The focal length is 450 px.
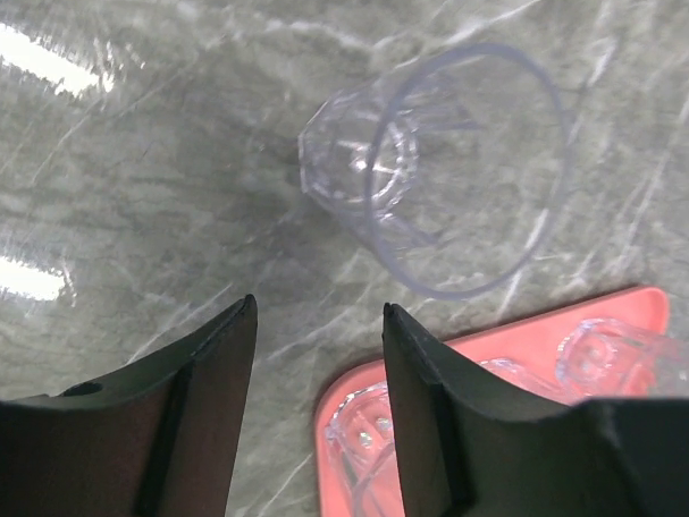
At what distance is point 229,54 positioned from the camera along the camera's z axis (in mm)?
185

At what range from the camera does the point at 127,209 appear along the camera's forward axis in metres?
0.186

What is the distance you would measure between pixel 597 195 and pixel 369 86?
0.191 metres

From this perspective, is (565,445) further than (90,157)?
No

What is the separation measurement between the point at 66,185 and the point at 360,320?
0.157 meters

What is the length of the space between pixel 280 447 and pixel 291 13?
22.6 cm

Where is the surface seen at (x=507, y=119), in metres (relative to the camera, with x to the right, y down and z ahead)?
(0.094, -0.080, 0.256)

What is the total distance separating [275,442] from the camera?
253 millimetres

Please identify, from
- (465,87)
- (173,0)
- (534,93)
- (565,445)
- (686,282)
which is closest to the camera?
(565,445)

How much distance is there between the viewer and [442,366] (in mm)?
91

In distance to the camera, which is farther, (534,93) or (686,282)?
(686,282)

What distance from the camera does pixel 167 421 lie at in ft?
0.245

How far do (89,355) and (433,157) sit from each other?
19.6 centimetres

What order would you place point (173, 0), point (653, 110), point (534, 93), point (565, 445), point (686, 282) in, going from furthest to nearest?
point (686, 282) → point (653, 110) → point (534, 93) → point (173, 0) → point (565, 445)

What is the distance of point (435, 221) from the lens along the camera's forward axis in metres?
0.255

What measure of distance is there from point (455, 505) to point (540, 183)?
0.254 m

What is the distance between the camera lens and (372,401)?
0.268 meters

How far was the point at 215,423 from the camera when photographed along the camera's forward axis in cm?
10.3

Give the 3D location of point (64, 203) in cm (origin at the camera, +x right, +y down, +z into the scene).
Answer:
(-11.3, -2.2, 17.6)

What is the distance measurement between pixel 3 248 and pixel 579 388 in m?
0.389

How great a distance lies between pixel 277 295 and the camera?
0.745 feet

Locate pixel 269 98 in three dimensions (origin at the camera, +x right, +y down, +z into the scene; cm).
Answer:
(-3.3, -7.2, 19.7)
